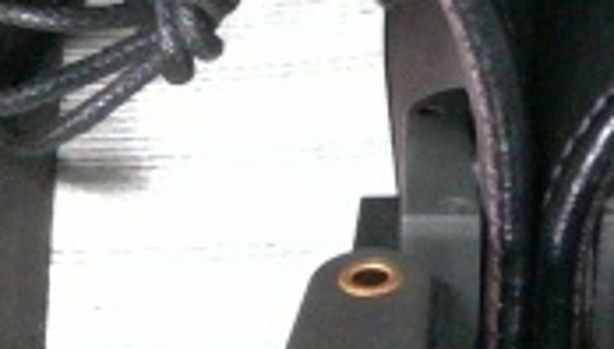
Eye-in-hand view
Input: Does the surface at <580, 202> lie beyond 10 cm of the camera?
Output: No.
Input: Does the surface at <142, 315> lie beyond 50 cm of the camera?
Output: No.
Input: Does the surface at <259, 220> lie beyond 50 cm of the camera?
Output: No.
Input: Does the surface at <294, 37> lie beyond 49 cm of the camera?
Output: No.
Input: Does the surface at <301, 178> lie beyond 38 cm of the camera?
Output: No.
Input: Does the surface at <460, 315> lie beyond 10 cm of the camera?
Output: No.
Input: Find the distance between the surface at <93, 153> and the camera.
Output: 24.7 cm.
